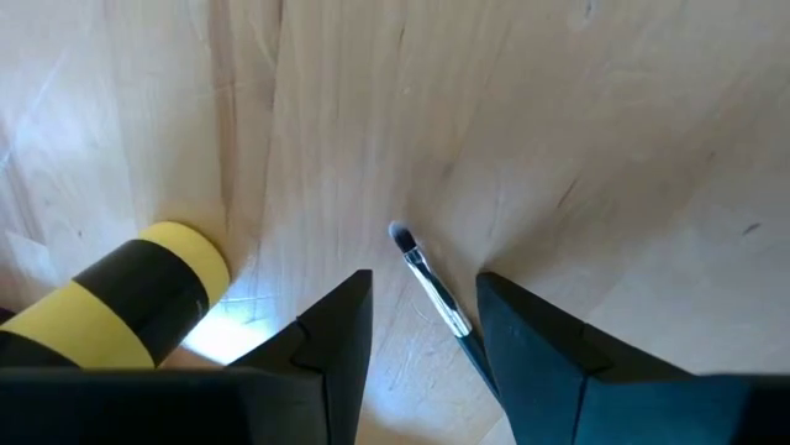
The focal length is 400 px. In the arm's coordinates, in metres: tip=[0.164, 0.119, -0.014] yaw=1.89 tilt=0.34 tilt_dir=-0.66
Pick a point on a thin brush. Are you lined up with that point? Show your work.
Thin brush: at (431, 284)
Spot straight below the gripper: (432, 285)
Error right in the image ≈ -0.001 m
Error up in the image ≈ 0.001 m
Image right, in the arm's axes = (cos(yaw), sin(yaw)) = (cos(1.89), sin(1.89)) = (-0.314, 0.949)
Image up, in the arm's axes = (-sin(yaw), cos(yaw)) = (-0.949, -0.314)
Move = error right × image right + error up × image up = -0.001 × (-0.314, 0.949) + 0.001 × (-0.949, -0.314) = (-0.001, -0.001) m
New position = tip + move = (0.164, 0.119) + (-0.001, -0.001) = (0.163, 0.118) m
Length of the move = √((-0.001)² + (-0.001)²) = 0.001 m
Lined up (within 0.02 m)? 0.001 < 0.02, so yes
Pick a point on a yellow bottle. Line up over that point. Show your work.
Yellow bottle: at (130, 297)
Spot straight below the gripper: (432, 285)
Error right in the image ≈ -0.078 m
Error up in the image ≈ -0.001 m
Image right, in the arm's axes = (cos(yaw), sin(yaw)) = (cos(1.89), sin(1.89)) = (-0.314, 0.949)
Image up, in the arm's axes = (-sin(yaw), cos(yaw)) = (-0.949, -0.314)
Move = error right × image right + error up × image up = -0.078 × (-0.314, 0.949) + (-0.001) × (-0.949, -0.314) = (0.025, -0.074) m
New position = tip + move = (0.164, 0.119) + (0.025, -0.074) = (0.189, 0.045) m
Length of the move = √(0.025² + (-0.074)²) = 0.078 m
Lined up before moving (within 0.02 m)? 0.078 ≥ 0.02, so no
